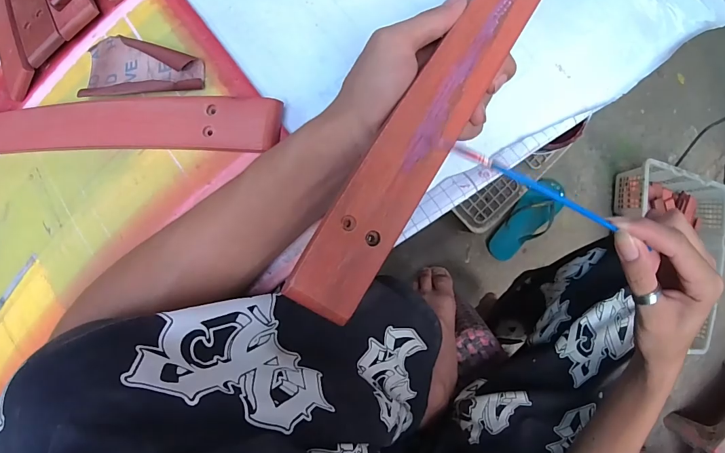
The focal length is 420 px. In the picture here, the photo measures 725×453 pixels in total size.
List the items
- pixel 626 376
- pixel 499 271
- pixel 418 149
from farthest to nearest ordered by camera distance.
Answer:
1. pixel 499 271
2. pixel 626 376
3. pixel 418 149

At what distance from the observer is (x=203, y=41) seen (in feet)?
0.885

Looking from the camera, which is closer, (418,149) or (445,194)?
(418,149)

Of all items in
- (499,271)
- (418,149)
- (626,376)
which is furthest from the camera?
(499,271)

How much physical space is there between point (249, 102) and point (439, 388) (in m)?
0.346

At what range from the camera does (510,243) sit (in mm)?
1002

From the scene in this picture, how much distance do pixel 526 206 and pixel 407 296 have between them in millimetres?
737

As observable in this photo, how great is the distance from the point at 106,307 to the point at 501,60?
0.266m

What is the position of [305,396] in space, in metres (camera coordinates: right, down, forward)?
(-0.030, 0.087, 0.202)

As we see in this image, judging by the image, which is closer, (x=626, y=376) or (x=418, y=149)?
(x=418, y=149)

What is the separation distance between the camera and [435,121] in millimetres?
211

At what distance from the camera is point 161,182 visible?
0.266 m

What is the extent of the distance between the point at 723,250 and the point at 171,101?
1.278 meters

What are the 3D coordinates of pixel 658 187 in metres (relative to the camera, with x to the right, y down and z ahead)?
(0.789, -0.133, 0.918)

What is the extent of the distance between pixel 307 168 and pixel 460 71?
99 millimetres

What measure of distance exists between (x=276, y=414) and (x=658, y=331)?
242 millimetres

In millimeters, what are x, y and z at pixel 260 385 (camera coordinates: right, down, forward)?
(-49, 75, 185)

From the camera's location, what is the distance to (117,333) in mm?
146

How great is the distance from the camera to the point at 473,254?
1.015 m

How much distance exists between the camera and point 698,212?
94.0cm

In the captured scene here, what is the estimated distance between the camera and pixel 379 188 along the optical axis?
205mm

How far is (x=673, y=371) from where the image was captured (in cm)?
23.4
